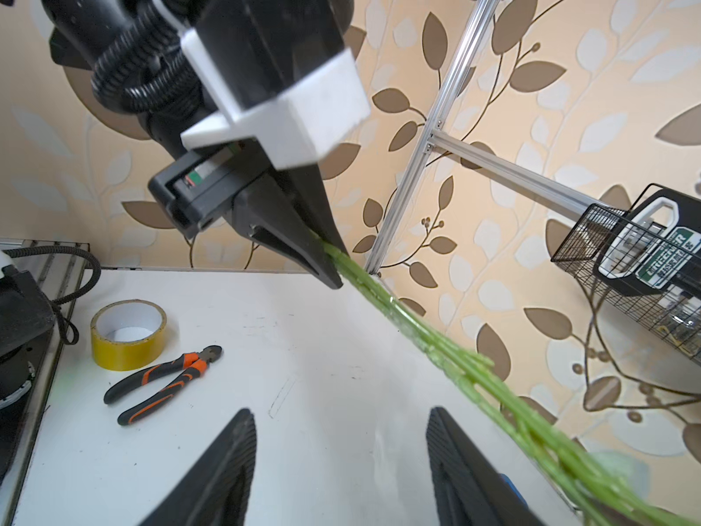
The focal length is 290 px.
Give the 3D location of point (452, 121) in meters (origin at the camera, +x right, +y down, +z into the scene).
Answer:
(0.275, -0.360, 0.807)

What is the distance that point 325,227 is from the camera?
0.191 metres

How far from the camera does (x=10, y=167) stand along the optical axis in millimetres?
487

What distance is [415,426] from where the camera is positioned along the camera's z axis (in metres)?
0.531

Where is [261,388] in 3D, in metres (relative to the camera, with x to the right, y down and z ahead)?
(-0.146, 0.192, 0.480)

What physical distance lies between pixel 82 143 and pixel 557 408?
3.238 ft

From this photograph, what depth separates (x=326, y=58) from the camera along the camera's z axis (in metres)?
0.098

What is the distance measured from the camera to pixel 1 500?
0.278 meters

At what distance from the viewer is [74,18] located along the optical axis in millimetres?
154

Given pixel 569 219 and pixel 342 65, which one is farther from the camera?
pixel 569 219

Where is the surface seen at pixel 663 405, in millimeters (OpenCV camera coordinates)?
(465, 199, 461)

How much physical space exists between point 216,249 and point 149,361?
0.344 metres

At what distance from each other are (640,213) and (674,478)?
0.367 m

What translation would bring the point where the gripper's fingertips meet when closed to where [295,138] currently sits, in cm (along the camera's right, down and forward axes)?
(-1.6, -8.9, 0.4)

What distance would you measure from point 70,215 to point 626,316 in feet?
3.352

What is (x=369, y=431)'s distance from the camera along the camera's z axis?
48.9cm

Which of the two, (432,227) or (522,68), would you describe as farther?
(432,227)

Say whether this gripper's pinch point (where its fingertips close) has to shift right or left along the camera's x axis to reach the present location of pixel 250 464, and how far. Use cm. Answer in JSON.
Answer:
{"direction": "left", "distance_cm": 2.8}

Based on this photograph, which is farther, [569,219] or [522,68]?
[522,68]

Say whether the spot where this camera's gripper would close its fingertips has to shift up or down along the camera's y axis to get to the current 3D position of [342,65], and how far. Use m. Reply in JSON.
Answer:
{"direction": "up", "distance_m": 0.113}

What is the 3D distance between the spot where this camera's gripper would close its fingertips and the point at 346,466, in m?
0.400

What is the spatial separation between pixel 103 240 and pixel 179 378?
393 mm

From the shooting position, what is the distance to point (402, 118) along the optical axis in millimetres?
792

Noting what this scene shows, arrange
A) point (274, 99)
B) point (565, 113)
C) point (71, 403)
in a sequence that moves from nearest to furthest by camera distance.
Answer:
point (274, 99), point (71, 403), point (565, 113)

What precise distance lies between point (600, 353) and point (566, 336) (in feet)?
0.171

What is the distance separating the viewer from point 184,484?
0.063 meters

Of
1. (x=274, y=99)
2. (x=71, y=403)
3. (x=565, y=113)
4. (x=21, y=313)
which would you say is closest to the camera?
(x=274, y=99)
